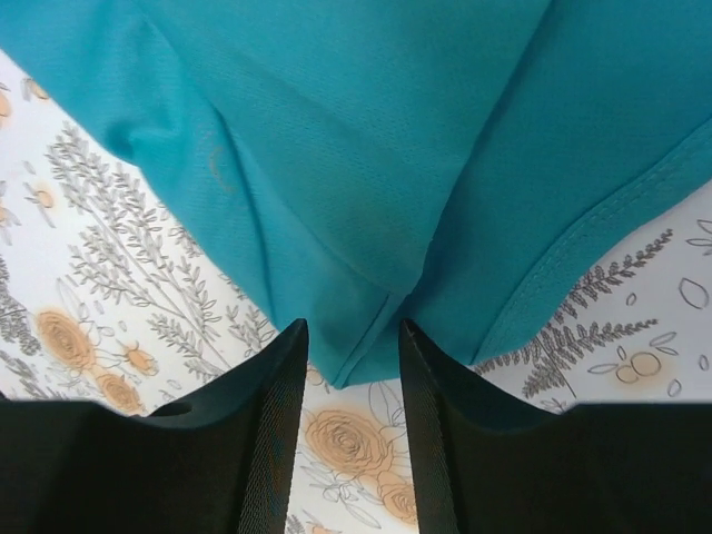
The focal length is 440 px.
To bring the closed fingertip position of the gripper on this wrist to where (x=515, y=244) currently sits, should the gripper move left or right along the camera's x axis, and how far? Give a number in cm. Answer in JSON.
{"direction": "right", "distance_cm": 4.9}

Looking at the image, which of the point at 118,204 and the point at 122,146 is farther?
the point at 118,204

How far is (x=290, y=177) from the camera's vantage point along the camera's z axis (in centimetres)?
14.0

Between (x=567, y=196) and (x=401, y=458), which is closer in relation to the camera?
(x=567, y=196)

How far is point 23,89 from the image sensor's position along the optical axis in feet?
0.577

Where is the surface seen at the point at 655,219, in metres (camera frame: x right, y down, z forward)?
(0.081, -0.014, 0.118)

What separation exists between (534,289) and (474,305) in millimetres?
19

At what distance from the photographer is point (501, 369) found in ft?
0.508

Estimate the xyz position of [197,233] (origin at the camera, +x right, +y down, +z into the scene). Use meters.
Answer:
(-0.059, -0.014, 0.162)

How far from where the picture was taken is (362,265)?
0.146 meters

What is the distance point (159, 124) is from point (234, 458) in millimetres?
128

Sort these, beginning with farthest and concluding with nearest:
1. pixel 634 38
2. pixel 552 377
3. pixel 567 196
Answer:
pixel 552 377
pixel 567 196
pixel 634 38

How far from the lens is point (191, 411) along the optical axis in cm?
7.2

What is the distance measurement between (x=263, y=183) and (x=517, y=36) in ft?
0.286

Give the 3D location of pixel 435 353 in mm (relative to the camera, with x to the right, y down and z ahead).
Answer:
(20, 20, 109)

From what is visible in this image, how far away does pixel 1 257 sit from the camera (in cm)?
23.2

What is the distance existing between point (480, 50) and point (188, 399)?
105mm

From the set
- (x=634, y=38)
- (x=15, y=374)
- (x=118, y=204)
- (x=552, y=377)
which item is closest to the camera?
(x=634, y=38)

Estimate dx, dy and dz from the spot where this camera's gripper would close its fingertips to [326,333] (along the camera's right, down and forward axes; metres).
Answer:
(-0.010, 0.004, 0.016)

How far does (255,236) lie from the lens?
0.156 meters

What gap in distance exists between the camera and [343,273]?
0.496 ft

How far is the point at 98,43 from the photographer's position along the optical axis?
0.139 metres

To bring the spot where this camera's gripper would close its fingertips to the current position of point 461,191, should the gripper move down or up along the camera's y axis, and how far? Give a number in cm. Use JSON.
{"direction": "up", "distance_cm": 4.3}

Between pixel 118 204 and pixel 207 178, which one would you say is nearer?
pixel 207 178

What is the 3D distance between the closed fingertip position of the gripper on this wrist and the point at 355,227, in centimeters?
3.5

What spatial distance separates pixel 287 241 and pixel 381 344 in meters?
0.051
